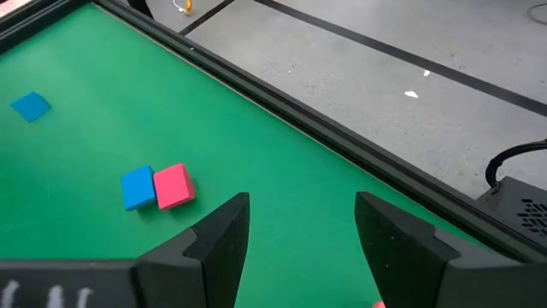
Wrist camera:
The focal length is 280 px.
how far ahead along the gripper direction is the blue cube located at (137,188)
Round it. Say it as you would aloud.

Fourteen centimetres.

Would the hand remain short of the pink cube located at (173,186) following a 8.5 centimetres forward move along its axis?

Yes.

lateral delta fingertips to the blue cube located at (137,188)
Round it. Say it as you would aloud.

Left: fourteen centimetres.

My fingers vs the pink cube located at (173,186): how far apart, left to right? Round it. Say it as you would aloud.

Left: ten centimetres.

